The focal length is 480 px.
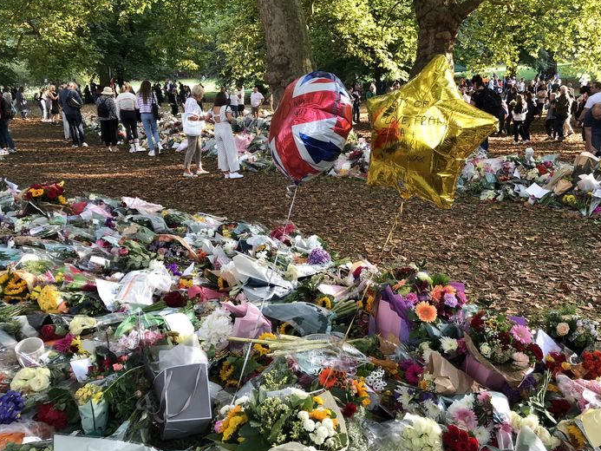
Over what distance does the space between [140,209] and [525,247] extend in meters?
4.89

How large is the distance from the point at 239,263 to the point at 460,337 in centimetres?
201

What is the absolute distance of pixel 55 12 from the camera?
16.5 metres

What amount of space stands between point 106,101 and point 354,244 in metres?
8.92

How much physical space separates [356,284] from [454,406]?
1.66 metres

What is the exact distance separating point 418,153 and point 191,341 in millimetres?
2019

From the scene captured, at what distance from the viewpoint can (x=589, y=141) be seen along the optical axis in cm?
905

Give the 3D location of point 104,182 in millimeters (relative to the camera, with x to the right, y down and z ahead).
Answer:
(-3826, -838, 9401)

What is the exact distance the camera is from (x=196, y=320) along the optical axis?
375cm

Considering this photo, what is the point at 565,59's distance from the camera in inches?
624

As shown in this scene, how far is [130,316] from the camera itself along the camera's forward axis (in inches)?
137

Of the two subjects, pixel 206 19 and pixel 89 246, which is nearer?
pixel 89 246

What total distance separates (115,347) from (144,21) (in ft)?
100

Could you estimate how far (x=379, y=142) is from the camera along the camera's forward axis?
11.9ft

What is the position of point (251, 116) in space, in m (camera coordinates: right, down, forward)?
(-1.59, -3.57, 15.72)

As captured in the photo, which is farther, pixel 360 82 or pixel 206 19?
pixel 360 82

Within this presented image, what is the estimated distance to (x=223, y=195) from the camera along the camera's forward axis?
828cm

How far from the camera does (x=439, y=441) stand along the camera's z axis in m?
2.31

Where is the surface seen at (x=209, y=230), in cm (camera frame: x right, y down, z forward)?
(-112, 6, 589)

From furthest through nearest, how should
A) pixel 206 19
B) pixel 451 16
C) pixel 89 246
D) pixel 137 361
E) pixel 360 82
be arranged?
pixel 360 82, pixel 206 19, pixel 451 16, pixel 89 246, pixel 137 361

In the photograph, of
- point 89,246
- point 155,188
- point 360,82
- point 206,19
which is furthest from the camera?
point 360,82

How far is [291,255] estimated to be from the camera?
5.03 meters

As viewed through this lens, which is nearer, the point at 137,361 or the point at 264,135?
the point at 137,361
